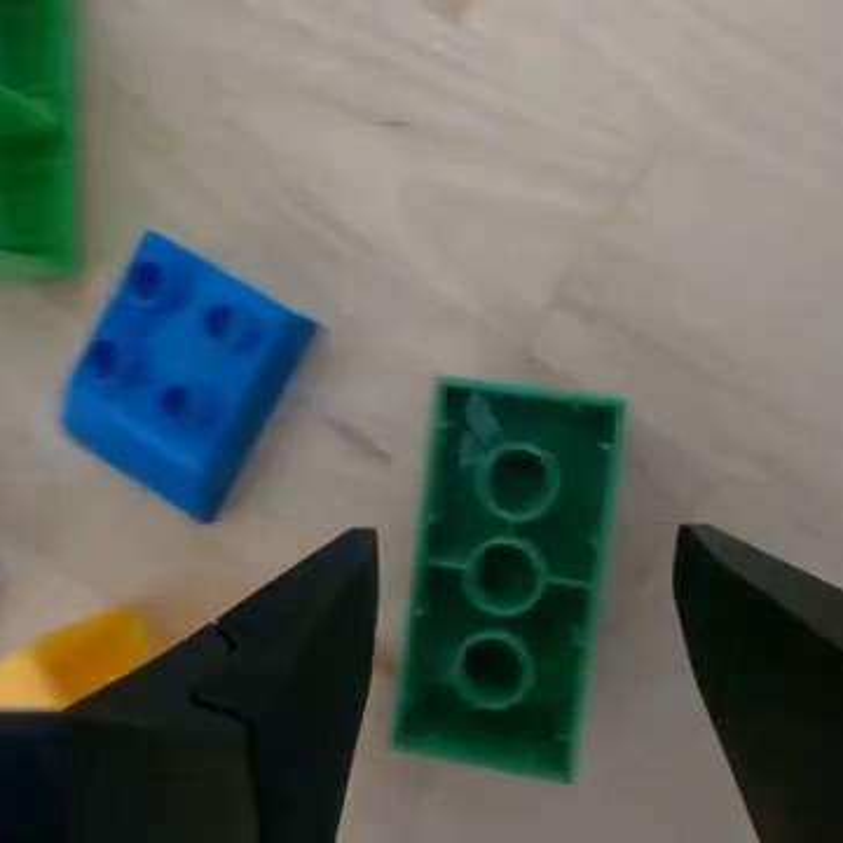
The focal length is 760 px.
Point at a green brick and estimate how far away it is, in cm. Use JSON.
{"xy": [528, 441], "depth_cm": 12.4}
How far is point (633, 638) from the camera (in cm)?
14.3
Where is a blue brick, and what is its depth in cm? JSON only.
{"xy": [195, 350], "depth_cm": 13.6}
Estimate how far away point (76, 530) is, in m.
0.161
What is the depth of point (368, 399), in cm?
15.1
